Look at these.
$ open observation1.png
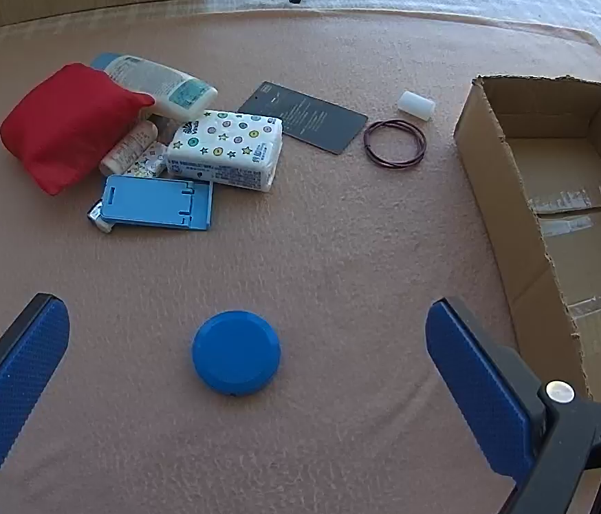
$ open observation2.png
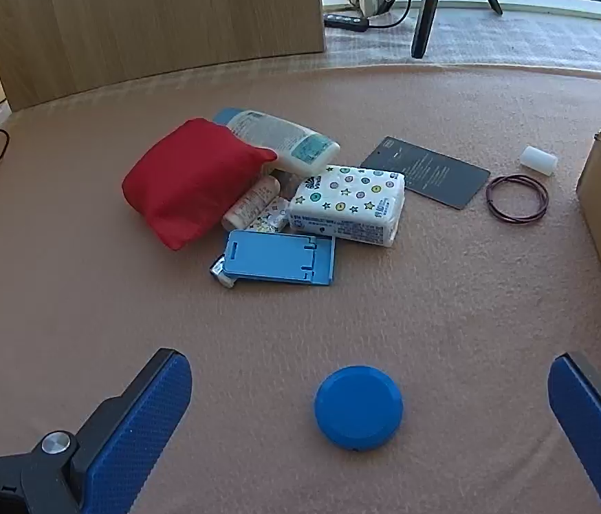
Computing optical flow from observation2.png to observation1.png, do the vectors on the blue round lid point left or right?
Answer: left
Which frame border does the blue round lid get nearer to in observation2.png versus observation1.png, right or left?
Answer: right
